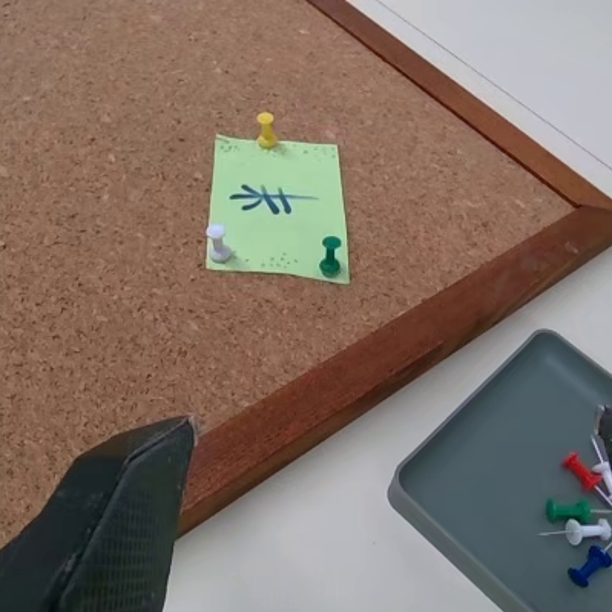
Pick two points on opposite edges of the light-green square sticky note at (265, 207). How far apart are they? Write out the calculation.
Physical size ≈ 5.3 cm
Edges: (210, 203), (345, 214)
Size in the image = √((345 − 210)² + (214 − 203)²) = 135 px
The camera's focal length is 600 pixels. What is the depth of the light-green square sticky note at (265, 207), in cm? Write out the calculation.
Depth = focal length × physical size ÷ size in the image = 600 × 5.3 ÷ 135 = 23.6 cm
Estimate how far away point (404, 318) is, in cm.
21.4
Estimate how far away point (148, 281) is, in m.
0.210
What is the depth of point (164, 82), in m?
0.272
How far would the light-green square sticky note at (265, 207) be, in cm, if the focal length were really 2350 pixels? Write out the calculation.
Depth = focal length × physical size ÷ size in the image = 2350 × 5.3 ÷ 135 = 92.3 cm
